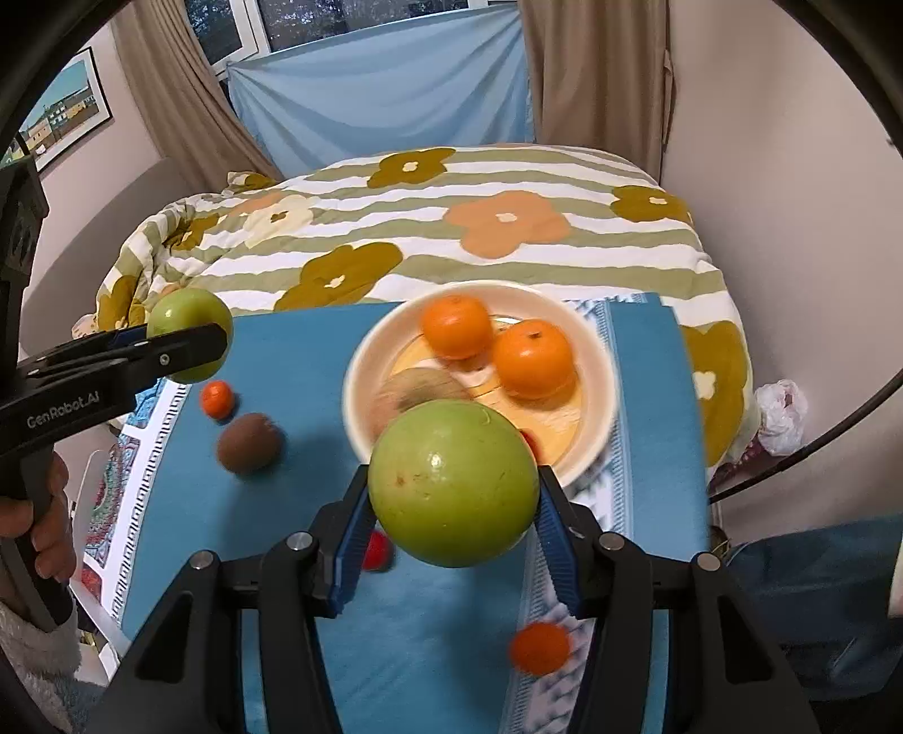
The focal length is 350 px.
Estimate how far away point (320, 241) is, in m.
0.794
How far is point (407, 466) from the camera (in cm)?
8.7
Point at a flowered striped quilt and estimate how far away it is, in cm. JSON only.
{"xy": [571, 222], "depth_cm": 68.9}
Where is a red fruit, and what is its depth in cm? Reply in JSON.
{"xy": [377, 559], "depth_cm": 19.9}
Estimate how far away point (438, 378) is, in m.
0.214
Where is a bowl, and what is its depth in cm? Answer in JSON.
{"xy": [575, 427], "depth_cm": 24.2}
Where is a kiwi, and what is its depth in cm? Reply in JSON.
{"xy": [415, 385], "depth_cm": 20.7}
